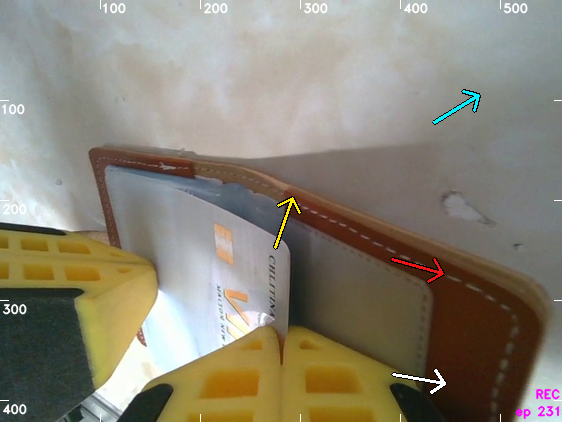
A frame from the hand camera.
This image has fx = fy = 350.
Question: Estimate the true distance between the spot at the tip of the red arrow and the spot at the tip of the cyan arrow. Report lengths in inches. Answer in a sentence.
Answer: Between the spot at the tip of the red arrow and the spot at the tip of the cyan arrow, the distance is 1.5 inches.

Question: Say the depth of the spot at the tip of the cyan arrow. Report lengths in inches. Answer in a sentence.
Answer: The spot at the tip of the cyan arrow lies at roughly 2.7 inches from the camera.

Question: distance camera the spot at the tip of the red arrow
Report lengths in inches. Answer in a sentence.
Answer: Looking through the camera, the spot at the tip of the red arrow is about 3.0 inches away.

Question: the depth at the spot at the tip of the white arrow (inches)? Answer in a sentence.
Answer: The range from the camera to the spot at the tip of the white arrow is 3.1 inches.

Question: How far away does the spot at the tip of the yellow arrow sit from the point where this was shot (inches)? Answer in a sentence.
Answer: Measured from the camera, the spot at the tip of the yellow arrow is 3.7 inches away.

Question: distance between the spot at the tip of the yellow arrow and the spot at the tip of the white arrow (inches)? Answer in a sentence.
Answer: Between the spot at the tip of the yellow arrow and the spot at the tip of the white arrow, the distance is 2.3 inches.

